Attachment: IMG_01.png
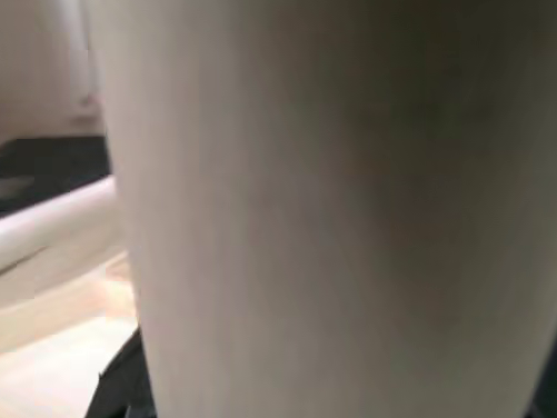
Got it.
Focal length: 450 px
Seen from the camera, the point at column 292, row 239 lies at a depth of 45 millimetres.
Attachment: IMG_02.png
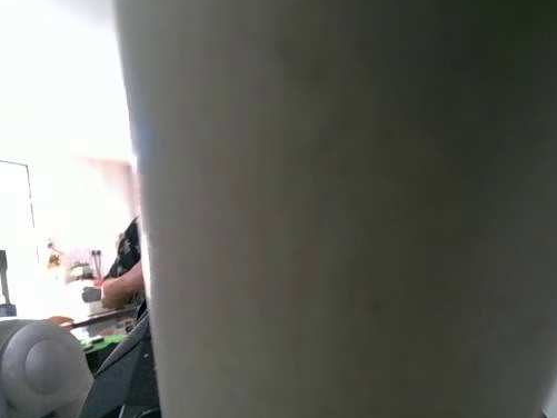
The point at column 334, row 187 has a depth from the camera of 43 millimetres.
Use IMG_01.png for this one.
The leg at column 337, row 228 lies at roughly 44 millimetres from the camera.
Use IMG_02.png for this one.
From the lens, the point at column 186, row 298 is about 52 millimetres away.
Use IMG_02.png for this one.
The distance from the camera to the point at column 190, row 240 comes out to 50 millimetres.
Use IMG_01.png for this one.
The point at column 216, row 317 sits 51 millimetres from the camera.
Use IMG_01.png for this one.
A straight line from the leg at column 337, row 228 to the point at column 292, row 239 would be 5 millimetres long.
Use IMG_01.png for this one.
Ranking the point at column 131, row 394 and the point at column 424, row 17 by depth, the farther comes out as the point at column 131, row 394.
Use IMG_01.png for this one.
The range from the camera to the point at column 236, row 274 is 48 millimetres.
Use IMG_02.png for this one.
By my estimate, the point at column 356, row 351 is 49 millimetres from the camera.
